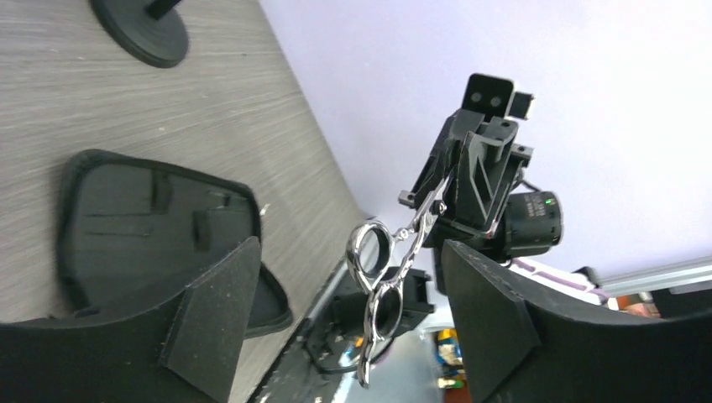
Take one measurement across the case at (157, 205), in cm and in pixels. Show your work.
True span ≈ 18.0 cm
Edge pixels: (57, 240), (231, 181)
Span in the image = √((231 − 57)² + (240 − 181)²) = 184 px
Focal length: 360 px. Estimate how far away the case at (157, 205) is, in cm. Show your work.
Distance = focal length × true span / span in the image = 360 × 18.0 / 184 = 35.2 cm
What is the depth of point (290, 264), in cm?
51.6
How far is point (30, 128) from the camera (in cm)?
28.3
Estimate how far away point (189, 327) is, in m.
0.09
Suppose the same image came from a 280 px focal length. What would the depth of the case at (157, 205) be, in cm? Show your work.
Distance = focal length × true span / span in the image = 280 × 18.0 / 184 = 27.4 cm
